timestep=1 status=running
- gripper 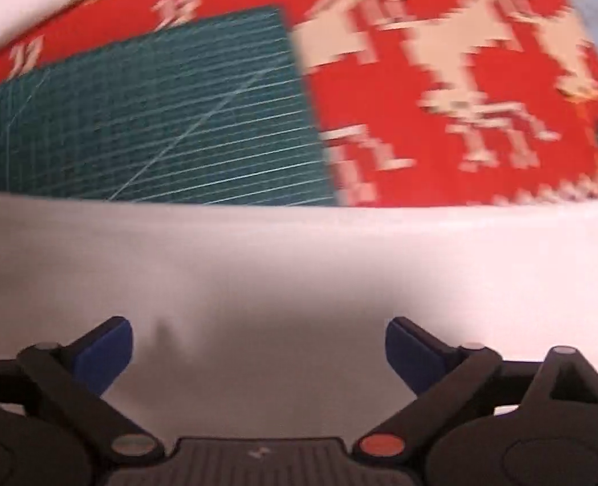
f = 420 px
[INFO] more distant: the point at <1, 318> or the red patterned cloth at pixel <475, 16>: the red patterned cloth at pixel <475, 16>
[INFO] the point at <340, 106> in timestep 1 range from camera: 0.245 meters
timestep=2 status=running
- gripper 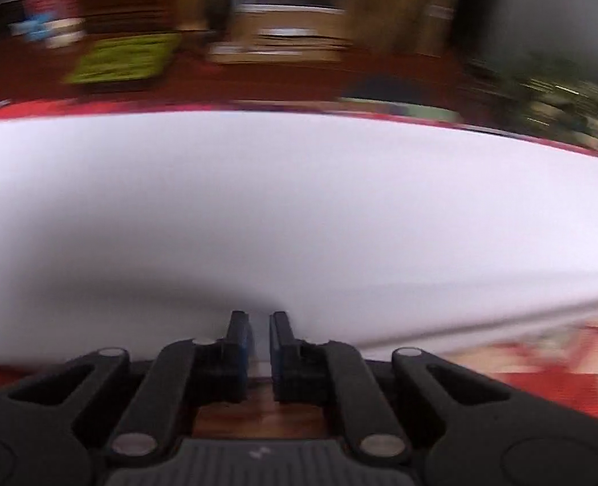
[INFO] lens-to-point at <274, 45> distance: 1.306 meters
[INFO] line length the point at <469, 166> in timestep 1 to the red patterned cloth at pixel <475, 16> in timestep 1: 0.125 meters
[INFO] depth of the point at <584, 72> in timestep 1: 0.261 meters
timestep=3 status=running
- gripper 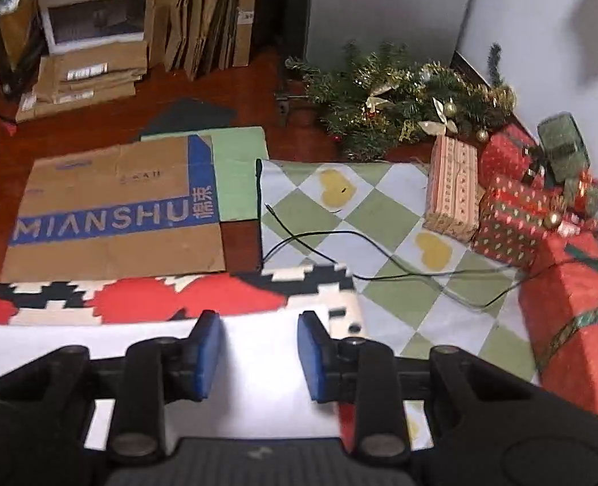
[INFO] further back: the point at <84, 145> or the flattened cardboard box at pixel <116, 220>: the point at <84, 145>
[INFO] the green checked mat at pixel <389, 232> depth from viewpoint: 0.887 meters
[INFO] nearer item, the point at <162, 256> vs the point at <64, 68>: the point at <162, 256>
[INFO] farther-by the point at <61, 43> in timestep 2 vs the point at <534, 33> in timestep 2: 0.307 meters
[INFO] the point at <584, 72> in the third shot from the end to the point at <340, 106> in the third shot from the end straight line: 0.212 meters
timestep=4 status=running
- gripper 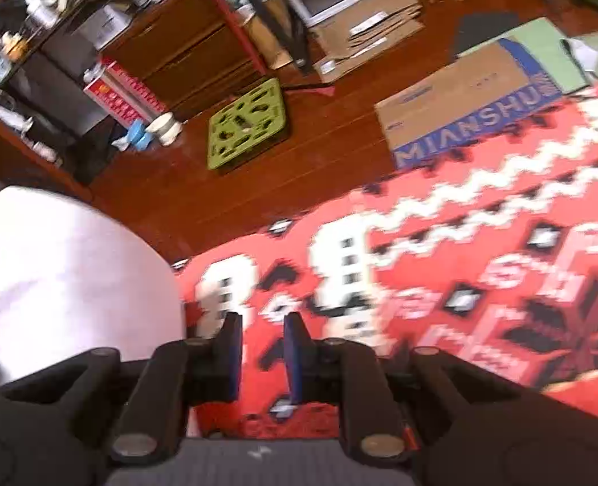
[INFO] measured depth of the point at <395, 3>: 1.304 meters
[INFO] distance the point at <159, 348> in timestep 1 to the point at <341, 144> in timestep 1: 0.153 meters
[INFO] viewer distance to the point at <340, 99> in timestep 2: 1.145 meters
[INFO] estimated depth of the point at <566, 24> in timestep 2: 1.048 meters
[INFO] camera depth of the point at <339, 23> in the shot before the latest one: 1.110 meters
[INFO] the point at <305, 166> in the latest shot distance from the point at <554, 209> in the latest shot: 0.966 meters
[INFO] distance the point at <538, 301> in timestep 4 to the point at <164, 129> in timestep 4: 1.728 meters
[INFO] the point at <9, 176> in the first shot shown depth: 0.228 meters
